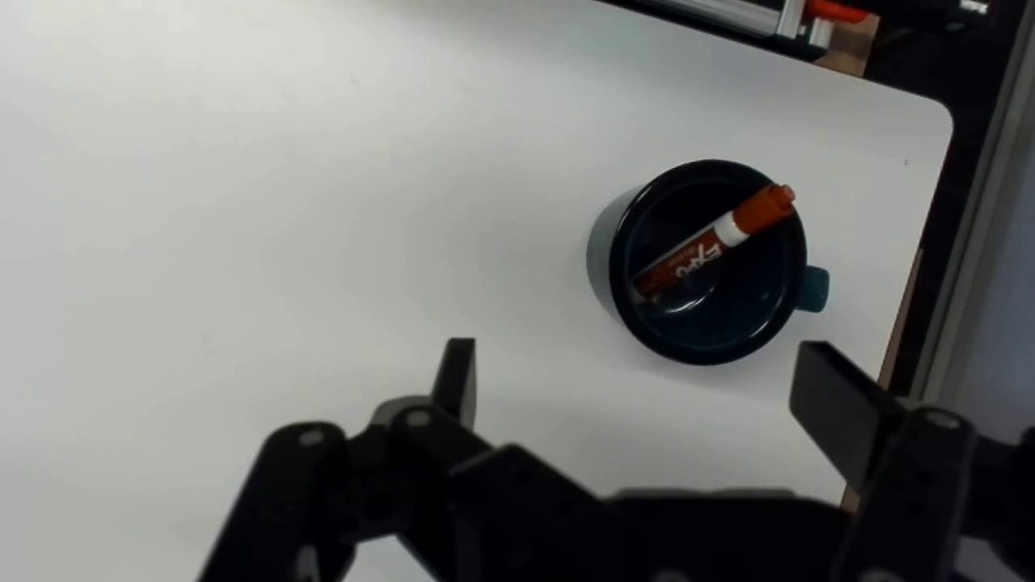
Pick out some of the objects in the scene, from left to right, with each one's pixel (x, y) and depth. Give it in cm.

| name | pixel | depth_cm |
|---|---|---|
| dark teal mug | [726, 309] | 34.2 |
| orange dry-erase marker | [773, 203] | 28.0 |

